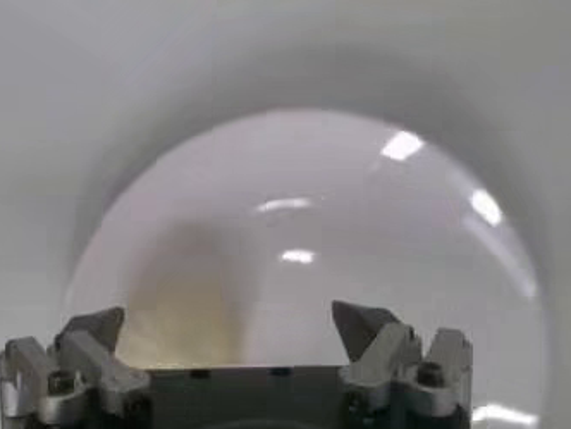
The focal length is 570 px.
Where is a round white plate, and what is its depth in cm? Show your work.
Location: (305, 209)
Endpoints: (128, 190), (545, 356)
Apparent size = sqrt((545 - 128)^2 + (356 - 190)^2) = 449 px
Physical size: about 29.6 cm
Depth = focal length * physical size / apparent size = 570 * 29.6 / 449 = 37.6 cm
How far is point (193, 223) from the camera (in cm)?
37.6
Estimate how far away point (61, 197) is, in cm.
38.5
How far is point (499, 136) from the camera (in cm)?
39.0
